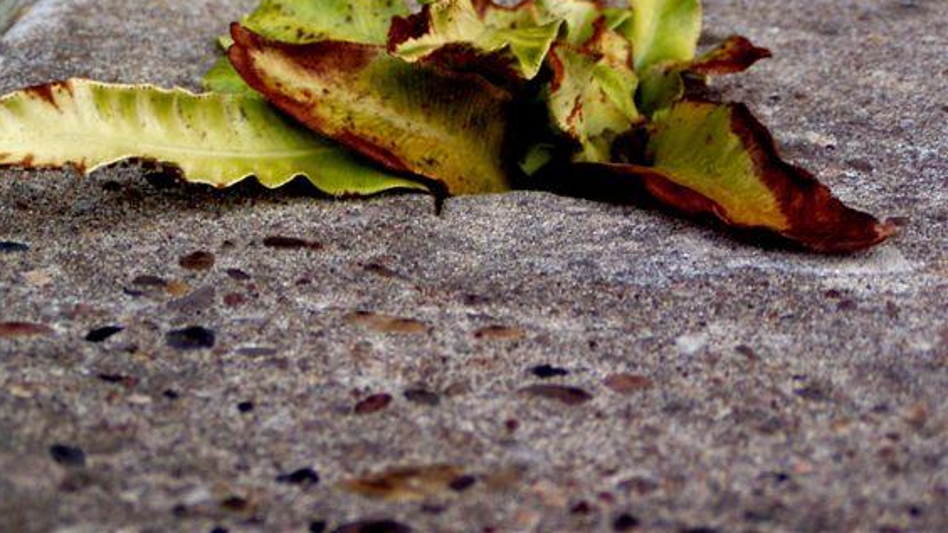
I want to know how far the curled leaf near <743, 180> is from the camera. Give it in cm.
About 39.1 cm from the camera.
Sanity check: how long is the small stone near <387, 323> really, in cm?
Looks like 1.4 cm.
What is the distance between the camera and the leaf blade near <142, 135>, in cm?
The leaf blade near <142, 135> sits about 39.1 cm away.
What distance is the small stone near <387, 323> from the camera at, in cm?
It's about 36.1 cm away.
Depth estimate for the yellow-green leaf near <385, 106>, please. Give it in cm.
40.2 cm, roughly.
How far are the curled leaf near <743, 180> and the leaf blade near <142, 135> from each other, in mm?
Looks like 114 mm.
